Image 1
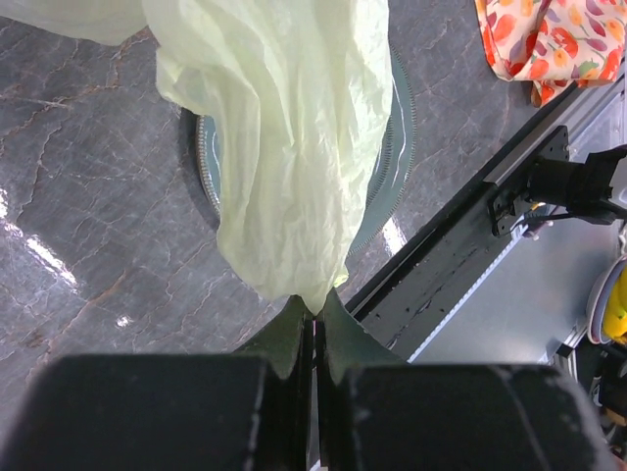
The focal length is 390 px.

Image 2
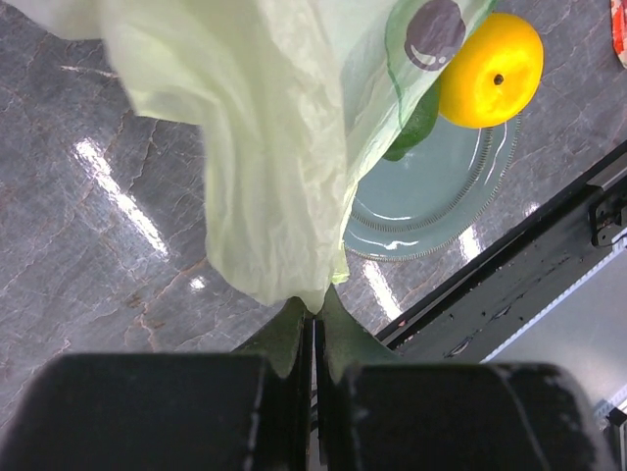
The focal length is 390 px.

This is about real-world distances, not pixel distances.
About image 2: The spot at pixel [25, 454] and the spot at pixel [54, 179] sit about 10.2 inches from each other.
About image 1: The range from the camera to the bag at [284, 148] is 4.9 inches.
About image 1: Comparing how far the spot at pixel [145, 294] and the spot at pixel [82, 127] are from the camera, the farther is the spot at pixel [145, 294].
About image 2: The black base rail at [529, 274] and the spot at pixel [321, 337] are 17.9 inches apart.
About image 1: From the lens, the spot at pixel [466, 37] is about 16.5 inches away.
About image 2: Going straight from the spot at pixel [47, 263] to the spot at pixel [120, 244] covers 1.8 inches.
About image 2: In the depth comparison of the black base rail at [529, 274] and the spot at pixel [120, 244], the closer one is the spot at pixel [120, 244].
